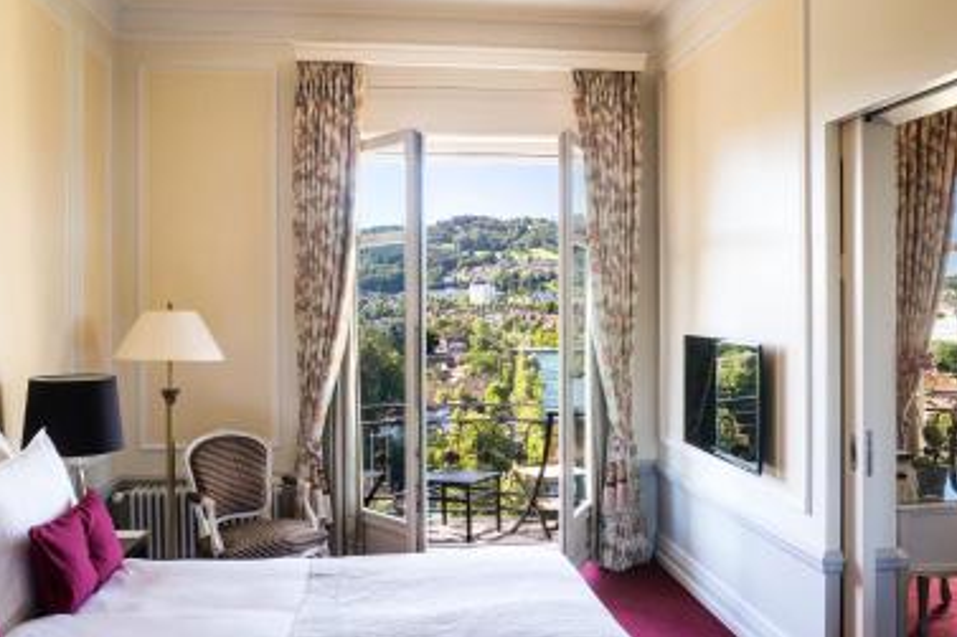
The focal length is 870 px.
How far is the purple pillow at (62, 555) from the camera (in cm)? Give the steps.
Opposite edges: (56, 517), (68, 613)
Real size ~ 28.5 cm
Apparent size = sqrt((68 - 56)**2 + (613 - 517)**2) = 97 px
Distance = focal length * real size / apparent size = 870 * 28.5 / 97 = 255.6 cm
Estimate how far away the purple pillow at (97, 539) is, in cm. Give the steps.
Opposite edges: (87, 490), (111, 577)
Real size ~ 30.0 cm
Apparent size = sqrt((111 - 87)**2 + (577 - 490)**2) = 90 px
Distance = focal length * real size / apparent size = 870 * 30.0 / 90 = 290.0 cm
